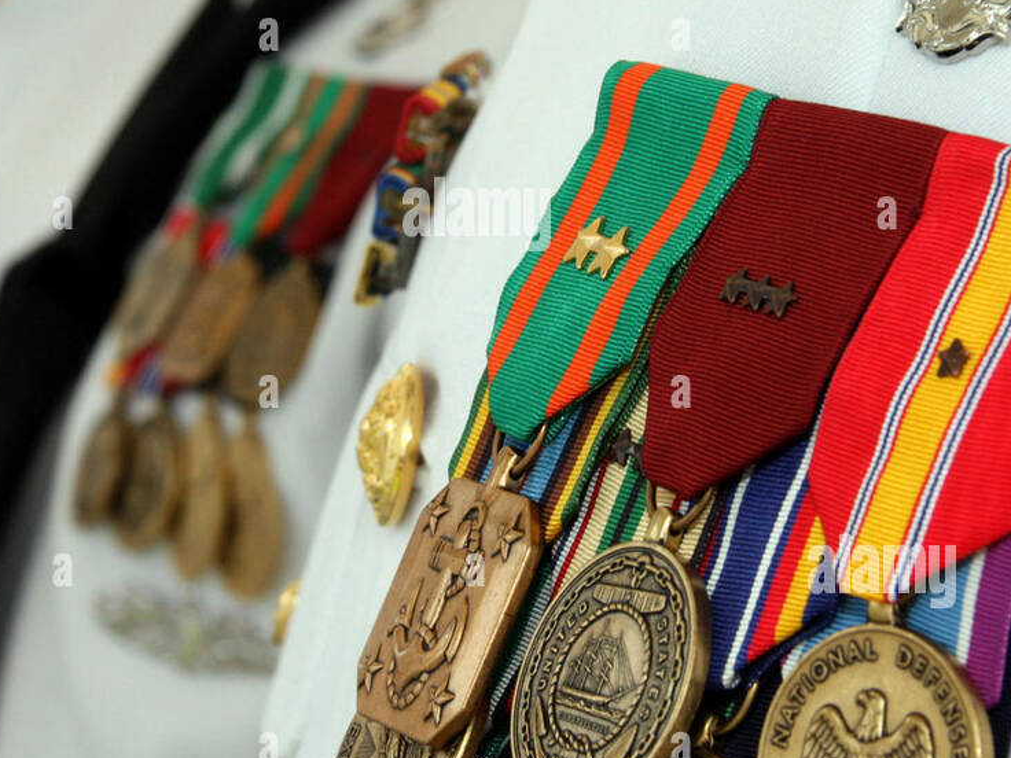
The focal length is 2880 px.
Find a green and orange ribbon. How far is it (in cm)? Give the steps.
Pixel: (614, 236)
Edges: (504, 429), (708, 80)
Apparent span = sqrt((708 - 504)**2 + (429 - 80)**2) = 404 px
Physical span ~ 4.9 cm
Depth = focal length * physical span / apparent span = 2880 * 4.9 / 404 = 34.9 cm
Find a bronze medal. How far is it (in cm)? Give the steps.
Pixel: (451, 606)
Edges: (400, 731), (511, 452)
Apparent span = sqrt((511 - 400)**2 + (731 - 452)**2) = 300 px
Physical span ~ 3.5 cm
Depth = focal length * physical span / apparent span = 2880 * 3.5 / 300 = 33.6 cm
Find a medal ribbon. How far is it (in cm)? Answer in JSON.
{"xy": [969, 356], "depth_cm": 30.7}
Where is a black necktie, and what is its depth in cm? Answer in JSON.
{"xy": [100, 260], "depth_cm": 57.8}
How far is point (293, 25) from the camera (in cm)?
56.0
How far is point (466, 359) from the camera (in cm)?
36.9
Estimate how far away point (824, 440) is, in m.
0.314
